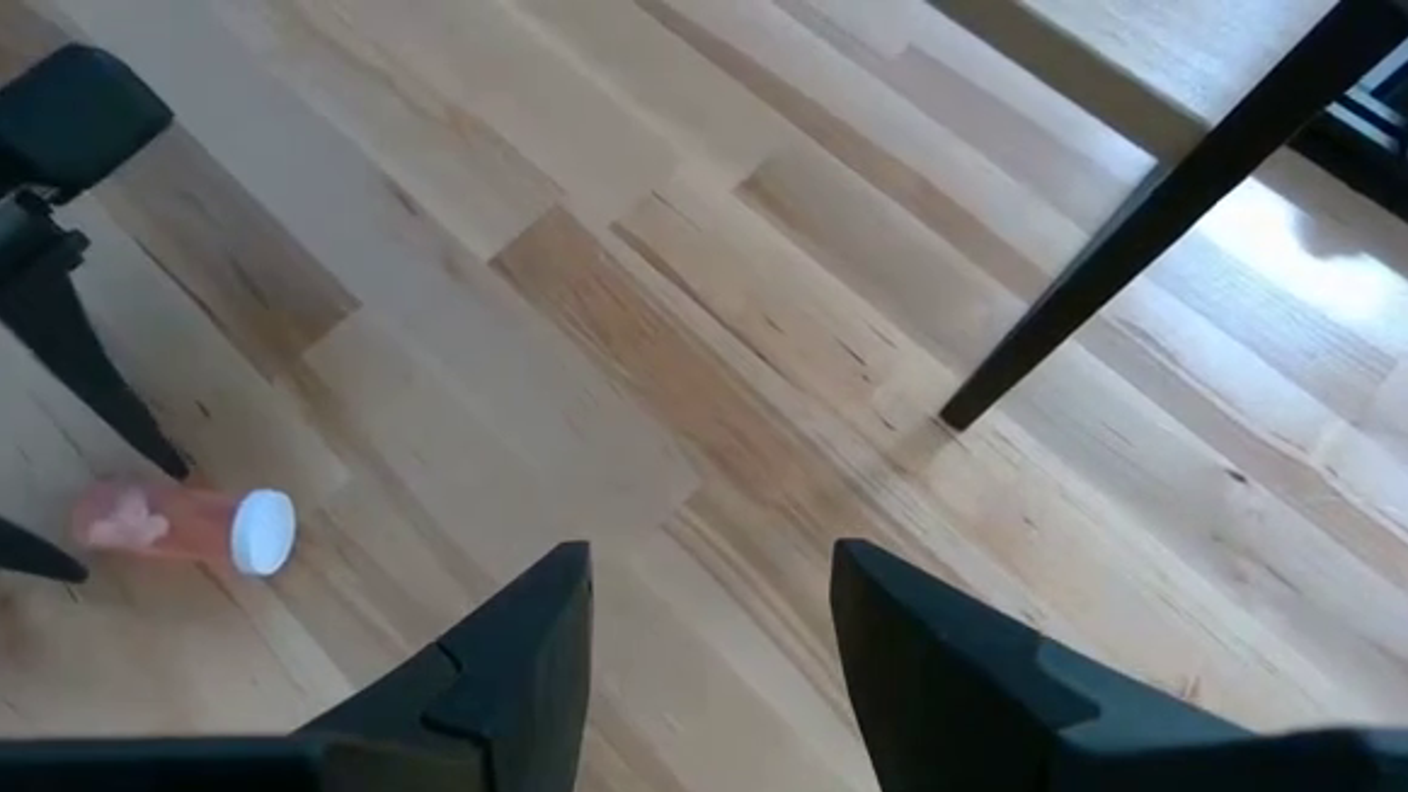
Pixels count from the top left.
With x increasing rightward, is the step dx from the white cap at [265, 512] to the image centre positive?
Answer:
Yes.
If the gripper is at the image centre, which way, right or left, must it move in the image to get away from the pink bottle at [146, 519]?
Answer:
Right.
To move the white cap at [265, 512] closer to the middle of the picture, which way would it have to go, right or left?
Answer:
Right.
